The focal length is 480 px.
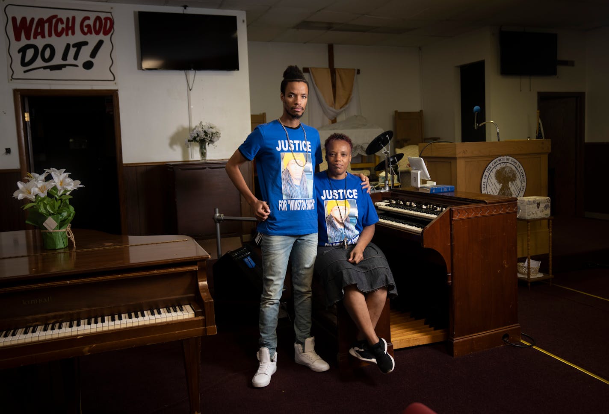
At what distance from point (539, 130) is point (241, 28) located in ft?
14.3

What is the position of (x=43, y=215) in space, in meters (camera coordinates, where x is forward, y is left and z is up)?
(2.33, 1.26, -0.04)

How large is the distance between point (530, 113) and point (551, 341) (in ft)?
18.8

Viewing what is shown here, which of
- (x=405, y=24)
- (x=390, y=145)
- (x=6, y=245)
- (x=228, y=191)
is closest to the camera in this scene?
(x=6, y=245)

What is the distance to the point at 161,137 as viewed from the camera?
239 inches

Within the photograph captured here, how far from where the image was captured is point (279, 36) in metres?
7.70

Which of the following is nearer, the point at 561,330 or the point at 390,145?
the point at 561,330

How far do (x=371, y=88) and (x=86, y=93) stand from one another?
4.98 meters

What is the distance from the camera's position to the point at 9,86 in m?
5.44

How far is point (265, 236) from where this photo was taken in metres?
2.68

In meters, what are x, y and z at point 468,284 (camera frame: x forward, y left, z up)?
(2.90, -0.99, -0.47)

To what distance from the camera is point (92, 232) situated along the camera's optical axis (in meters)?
3.08

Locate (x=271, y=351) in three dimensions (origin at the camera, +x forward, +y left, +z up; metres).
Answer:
(2.72, 0.18, -0.82)

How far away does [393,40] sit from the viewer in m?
8.34

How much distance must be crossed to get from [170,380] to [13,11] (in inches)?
189

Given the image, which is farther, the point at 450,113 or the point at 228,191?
the point at 450,113

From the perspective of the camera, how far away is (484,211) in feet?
9.55

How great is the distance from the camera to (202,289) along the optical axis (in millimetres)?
2029

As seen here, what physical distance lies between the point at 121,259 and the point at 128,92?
4.36 m

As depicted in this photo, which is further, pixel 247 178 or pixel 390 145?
pixel 390 145

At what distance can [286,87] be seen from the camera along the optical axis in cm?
258

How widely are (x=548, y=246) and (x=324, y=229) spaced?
272cm

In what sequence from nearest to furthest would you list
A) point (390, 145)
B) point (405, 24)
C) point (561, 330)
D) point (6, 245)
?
point (6, 245) < point (561, 330) < point (405, 24) < point (390, 145)
